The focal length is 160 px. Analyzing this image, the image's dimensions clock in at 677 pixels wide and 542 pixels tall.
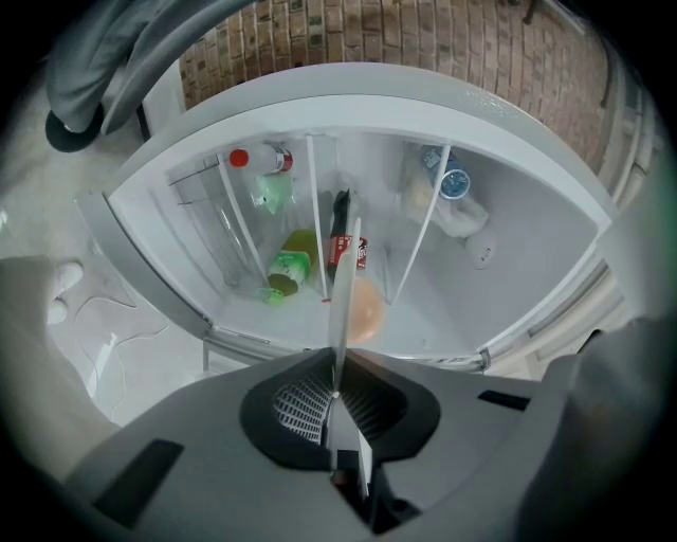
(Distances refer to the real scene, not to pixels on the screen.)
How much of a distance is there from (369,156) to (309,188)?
0.717 feet

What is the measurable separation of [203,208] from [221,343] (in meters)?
0.36

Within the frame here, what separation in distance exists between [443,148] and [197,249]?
54.9cm

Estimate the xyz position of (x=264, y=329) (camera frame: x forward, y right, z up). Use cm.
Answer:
(41.0, -20.2, -16.3)

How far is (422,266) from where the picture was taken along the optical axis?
1.843 feet

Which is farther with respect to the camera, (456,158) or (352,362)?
(456,158)

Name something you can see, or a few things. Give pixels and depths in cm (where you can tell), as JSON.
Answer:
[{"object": "red-capped bottle", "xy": [262, 161], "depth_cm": 28.8}, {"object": "egg", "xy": [366, 310], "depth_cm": 12.8}, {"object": "plate", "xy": [346, 296]}]

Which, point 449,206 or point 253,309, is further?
point 253,309

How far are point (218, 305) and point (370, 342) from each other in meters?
0.46

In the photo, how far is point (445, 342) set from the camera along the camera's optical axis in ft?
1.20

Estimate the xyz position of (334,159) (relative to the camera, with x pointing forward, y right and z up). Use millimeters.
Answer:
(423, -8, 338)

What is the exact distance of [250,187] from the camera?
49.7cm

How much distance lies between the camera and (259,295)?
39.4cm

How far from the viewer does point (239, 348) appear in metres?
0.37

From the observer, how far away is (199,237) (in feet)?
1.08

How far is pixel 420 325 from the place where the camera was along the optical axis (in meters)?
0.41

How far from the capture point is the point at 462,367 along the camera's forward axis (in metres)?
0.32

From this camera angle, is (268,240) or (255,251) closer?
(255,251)
